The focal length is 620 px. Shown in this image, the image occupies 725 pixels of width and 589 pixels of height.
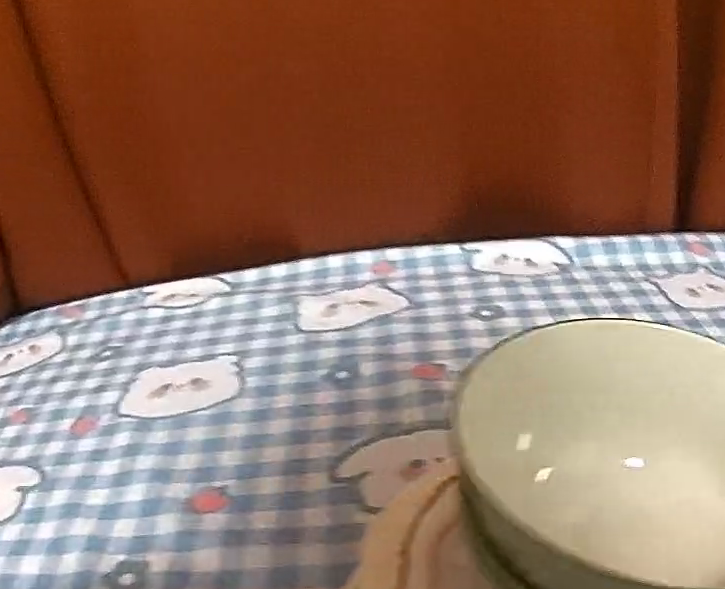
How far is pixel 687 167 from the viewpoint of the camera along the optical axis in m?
0.610

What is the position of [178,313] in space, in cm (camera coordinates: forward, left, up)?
(57.8, 17.6, -1.4)

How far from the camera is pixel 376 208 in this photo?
0.625 metres

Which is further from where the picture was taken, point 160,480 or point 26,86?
point 26,86

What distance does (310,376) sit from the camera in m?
0.451

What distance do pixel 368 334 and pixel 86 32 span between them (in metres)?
0.394

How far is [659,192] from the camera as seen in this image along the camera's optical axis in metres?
0.602

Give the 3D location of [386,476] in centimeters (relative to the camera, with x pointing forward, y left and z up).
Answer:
(34.4, -1.4, -10.4)

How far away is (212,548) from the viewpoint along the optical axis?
30.4cm

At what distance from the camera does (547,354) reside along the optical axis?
0.209m

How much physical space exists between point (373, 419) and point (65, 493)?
21.2 centimetres

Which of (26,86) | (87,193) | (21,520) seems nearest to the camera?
(21,520)

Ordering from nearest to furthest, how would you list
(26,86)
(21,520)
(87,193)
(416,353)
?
(21,520) < (416,353) < (26,86) < (87,193)

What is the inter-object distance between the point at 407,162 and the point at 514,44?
0.159 m

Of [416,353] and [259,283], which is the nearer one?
[416,353]

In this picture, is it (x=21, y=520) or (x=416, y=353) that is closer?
(x=21, y=520)

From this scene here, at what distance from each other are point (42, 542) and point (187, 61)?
0.429m

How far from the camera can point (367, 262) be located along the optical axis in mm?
624

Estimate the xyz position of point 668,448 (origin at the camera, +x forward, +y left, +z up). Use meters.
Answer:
(0.199, -0.111, -0.050)

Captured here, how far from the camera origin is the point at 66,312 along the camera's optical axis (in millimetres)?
629

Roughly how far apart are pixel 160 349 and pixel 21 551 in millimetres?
234

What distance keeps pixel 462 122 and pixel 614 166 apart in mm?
162

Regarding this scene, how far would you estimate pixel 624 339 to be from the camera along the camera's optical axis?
21.3 centimetres
